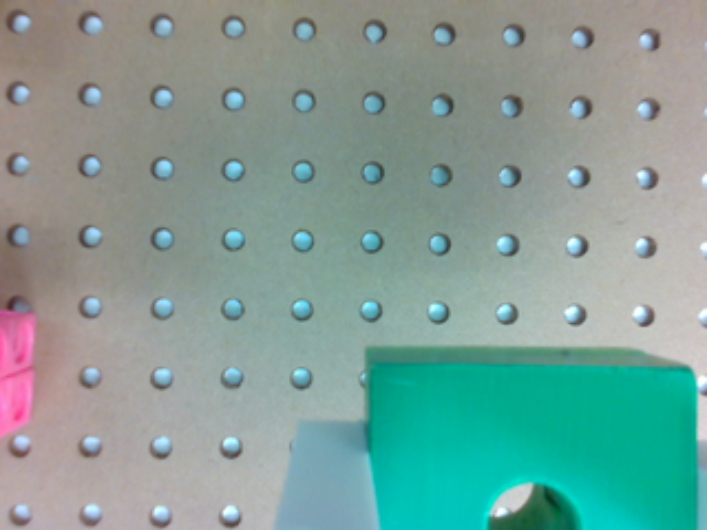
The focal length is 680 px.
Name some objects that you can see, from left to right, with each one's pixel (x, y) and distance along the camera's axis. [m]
1. pink plastic block: [16, 389]; 0.235 m
2. pink plastic block: [16, 330]; 0.233 m

